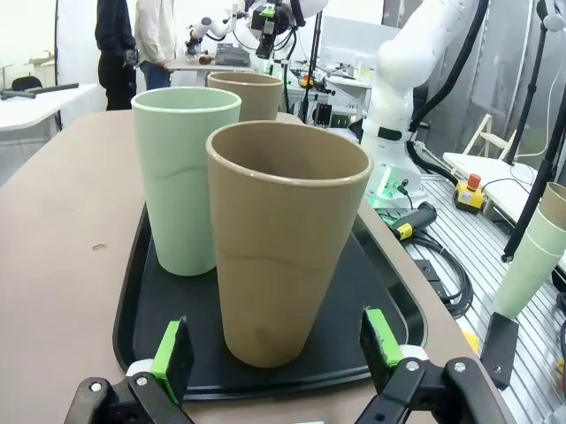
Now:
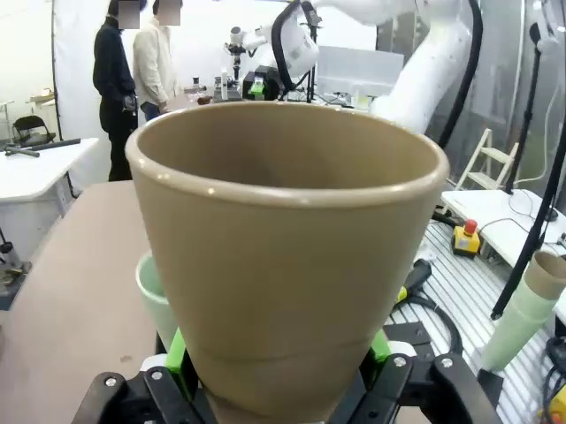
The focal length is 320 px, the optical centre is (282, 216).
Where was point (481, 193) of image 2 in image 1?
[484, 160]
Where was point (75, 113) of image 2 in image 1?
[74, 71]
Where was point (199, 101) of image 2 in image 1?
[200, 60]
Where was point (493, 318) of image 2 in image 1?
[503, 260]
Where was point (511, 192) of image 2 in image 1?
[512, 163]
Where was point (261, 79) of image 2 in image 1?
[272, 6]
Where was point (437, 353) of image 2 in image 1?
[447, 294]
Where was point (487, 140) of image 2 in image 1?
[487, 126]
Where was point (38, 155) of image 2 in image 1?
[34, 96]
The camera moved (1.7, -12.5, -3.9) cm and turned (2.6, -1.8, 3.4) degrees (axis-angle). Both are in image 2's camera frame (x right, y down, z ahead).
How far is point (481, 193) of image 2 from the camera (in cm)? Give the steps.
Match in image 1: (484, 160)
Lens distortion: too large to triangulate
Estimated depth ≈ 104.5 cm
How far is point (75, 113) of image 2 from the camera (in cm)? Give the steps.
Match in image 1: (74, 71)
Lens distortion: too large to triangulate
Estimated depth ≈ 199.6 cm
